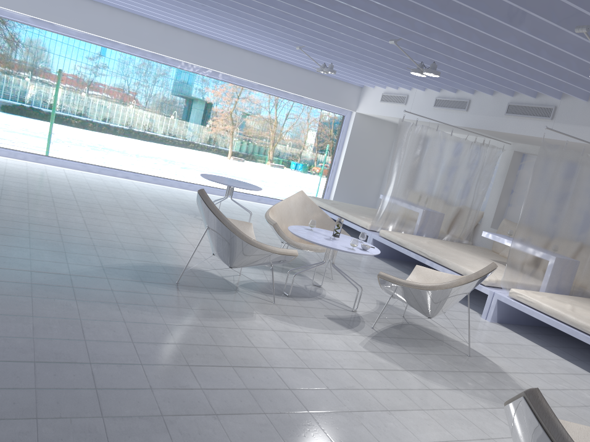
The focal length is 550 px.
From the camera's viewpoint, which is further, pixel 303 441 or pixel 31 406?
pixel 303 441

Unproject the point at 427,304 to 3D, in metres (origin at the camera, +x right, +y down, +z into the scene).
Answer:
(1.00, 0.63, 4.12)

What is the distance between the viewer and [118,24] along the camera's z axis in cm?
796

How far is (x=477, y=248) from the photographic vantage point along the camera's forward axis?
7.83 meters

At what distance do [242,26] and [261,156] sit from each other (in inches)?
180

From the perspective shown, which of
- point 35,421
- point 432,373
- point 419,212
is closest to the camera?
point 35,421

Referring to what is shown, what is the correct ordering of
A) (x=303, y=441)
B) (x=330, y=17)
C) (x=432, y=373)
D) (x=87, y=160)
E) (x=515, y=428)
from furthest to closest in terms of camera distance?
(x=87, y=160) > (x=330, y=17) > (x=432, y=373) > (x=303, y=441) > (x=515, y=428)

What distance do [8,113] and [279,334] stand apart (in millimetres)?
7682

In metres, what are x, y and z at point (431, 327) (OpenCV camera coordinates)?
(1.19, 0.93, 4.76)

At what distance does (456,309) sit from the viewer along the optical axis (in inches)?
222

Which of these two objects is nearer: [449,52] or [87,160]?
[449,52]

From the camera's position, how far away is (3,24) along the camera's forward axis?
348 inches

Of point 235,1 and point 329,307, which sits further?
point 235,1

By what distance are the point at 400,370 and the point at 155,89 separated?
806 centimetres

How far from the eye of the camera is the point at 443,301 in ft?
13.5

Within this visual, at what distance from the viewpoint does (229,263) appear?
420 cm

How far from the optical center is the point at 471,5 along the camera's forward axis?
3747 mm

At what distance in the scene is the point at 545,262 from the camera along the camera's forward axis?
571cm

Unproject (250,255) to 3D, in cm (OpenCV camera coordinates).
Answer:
(-33, 26, 408)

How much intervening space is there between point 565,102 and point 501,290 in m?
2.36

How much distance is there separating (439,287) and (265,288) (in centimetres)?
147

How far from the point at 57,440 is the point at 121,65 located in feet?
28.9

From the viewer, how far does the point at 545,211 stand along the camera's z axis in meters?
5.51
